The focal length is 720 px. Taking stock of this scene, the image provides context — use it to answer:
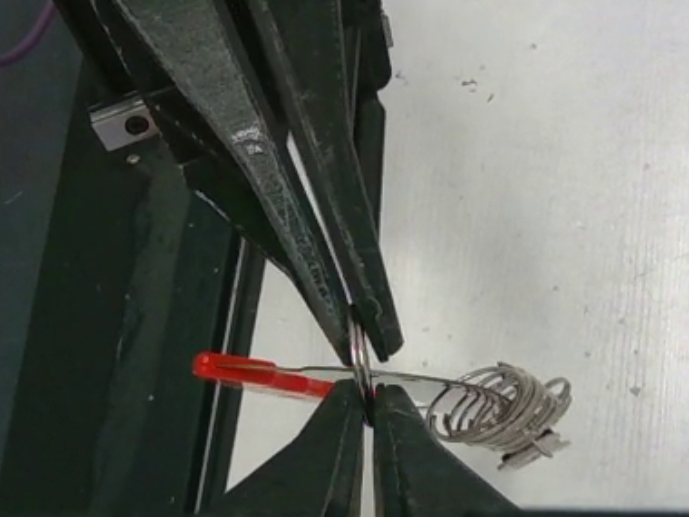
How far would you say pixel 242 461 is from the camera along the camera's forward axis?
0.42 metres

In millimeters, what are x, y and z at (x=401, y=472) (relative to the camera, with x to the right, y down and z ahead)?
(8, 28, 93)

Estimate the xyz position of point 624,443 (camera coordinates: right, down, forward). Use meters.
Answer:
(0.148, 0.098, 0.364)

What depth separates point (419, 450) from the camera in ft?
0.33

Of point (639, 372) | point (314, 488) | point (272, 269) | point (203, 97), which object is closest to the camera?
point (314, 488)

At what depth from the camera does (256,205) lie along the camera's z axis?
0.17 metres

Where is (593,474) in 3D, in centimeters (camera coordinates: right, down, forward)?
(13.2, 11.4, 36.5)

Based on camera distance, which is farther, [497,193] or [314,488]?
[497,193]

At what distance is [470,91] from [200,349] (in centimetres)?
22.6

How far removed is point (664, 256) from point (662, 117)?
7.9 centimetres

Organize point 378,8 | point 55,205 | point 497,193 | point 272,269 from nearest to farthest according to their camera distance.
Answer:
point 378,8
point 497,193
point 272,269
point 55,205

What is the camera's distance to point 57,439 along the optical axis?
0.46 m

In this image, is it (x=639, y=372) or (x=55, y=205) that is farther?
(x=55, y=205)

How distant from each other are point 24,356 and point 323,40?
0.42 m

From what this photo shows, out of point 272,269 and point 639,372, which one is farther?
point 272,269

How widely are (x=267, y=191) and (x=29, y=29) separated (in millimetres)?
477

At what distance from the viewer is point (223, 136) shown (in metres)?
0.13

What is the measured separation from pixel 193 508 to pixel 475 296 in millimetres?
213

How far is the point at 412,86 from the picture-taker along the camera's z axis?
44.0 centimetres

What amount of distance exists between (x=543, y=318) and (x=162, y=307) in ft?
0.77

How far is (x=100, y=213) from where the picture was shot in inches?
19.00

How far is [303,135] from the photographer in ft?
0.43

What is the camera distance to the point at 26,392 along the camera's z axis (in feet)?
1.55
